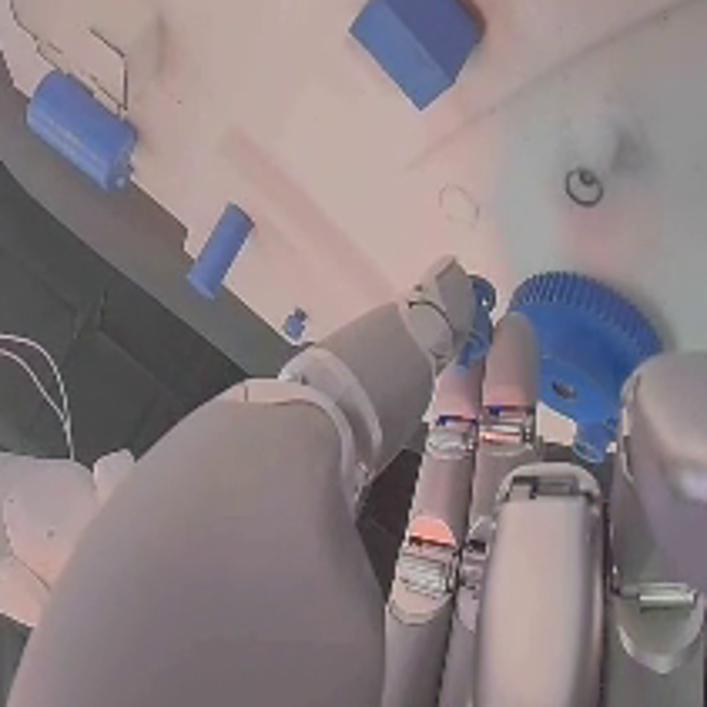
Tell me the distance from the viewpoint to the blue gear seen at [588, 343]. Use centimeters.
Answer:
13.2 centimeters.
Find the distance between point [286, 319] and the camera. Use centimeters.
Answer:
31.2 centimeters.
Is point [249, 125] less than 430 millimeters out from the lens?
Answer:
Yes.
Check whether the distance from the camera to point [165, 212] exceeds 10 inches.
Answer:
Yes.
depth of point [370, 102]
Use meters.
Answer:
0.134 meters.
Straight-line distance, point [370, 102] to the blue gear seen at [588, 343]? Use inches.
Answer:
3.5 inches.
